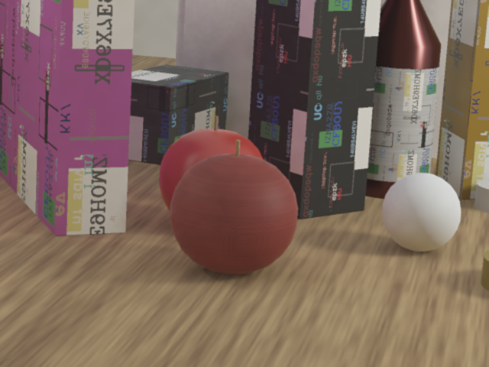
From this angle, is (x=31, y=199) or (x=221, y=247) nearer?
(x=221, y=247)

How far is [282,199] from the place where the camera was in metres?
0.866

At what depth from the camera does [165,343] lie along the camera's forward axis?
2.476ft

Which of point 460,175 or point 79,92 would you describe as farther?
point 460,175

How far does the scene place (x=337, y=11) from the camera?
3.343ft

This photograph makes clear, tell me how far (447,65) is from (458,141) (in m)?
0.072

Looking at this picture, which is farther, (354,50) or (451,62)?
(451,62)

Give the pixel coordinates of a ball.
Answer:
(421, 212)

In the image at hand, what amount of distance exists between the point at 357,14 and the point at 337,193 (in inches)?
5.40

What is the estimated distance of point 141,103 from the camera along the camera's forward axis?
3.925 feet

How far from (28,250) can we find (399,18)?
0.370m

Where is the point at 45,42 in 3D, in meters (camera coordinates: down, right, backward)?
(-0.099, -0.139, -0.964)

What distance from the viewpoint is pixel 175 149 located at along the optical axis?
38.38 inches

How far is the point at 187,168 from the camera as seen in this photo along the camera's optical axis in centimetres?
96.0

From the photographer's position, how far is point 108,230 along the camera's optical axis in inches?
38.12

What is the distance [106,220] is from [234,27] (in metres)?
0.382

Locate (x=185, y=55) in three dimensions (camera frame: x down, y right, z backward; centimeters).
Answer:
(-12.1, -5.6, -130.6)

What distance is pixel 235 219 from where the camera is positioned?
85.1cm
